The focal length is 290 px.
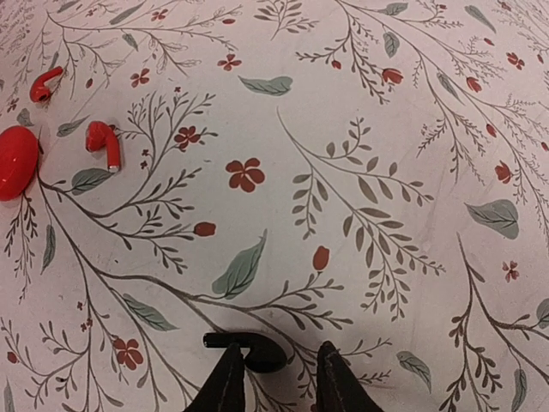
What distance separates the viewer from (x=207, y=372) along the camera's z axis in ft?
0.337

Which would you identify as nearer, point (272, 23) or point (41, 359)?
point (41, 359)

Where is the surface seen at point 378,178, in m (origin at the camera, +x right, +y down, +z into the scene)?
(0.045, -0.011, 0.121)

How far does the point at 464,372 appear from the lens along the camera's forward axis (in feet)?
0.306

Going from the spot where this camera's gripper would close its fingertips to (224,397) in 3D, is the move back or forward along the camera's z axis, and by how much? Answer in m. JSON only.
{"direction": "back", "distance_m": 0.032}

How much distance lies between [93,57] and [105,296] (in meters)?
0.161

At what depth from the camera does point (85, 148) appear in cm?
13.8

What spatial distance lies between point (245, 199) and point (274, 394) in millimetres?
81

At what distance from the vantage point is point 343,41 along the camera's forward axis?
5.73 inches

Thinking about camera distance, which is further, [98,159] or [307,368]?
[98,159]

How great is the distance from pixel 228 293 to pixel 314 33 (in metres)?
0.145

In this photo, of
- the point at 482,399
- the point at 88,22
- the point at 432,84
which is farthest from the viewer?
the point at 88,22

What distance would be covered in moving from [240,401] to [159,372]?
0.140 feet

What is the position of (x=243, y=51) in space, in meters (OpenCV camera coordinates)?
(-0.018, -0.085, 0.147)

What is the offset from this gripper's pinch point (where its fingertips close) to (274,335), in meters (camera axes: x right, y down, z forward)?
(-0.002, -0.002, 0.012)

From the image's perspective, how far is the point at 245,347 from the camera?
104mm

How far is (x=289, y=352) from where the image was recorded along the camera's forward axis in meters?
0.103

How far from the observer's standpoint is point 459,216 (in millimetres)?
113

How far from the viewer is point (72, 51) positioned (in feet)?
0.548

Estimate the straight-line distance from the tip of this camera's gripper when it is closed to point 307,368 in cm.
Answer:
1.7

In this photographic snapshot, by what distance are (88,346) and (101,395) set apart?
0.081ft

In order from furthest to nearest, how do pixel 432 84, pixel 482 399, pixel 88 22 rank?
pixel 88 22 > pixel 432 84 > pixel 482 399

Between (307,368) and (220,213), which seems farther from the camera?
(220,213)

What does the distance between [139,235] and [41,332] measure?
0.273ft

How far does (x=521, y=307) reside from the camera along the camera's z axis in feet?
0.322

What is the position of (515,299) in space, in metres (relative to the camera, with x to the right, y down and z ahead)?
(0.112, 0.045, 0.099)

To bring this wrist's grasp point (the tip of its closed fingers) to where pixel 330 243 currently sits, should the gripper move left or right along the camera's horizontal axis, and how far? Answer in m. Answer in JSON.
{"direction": "right", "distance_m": 0.021}
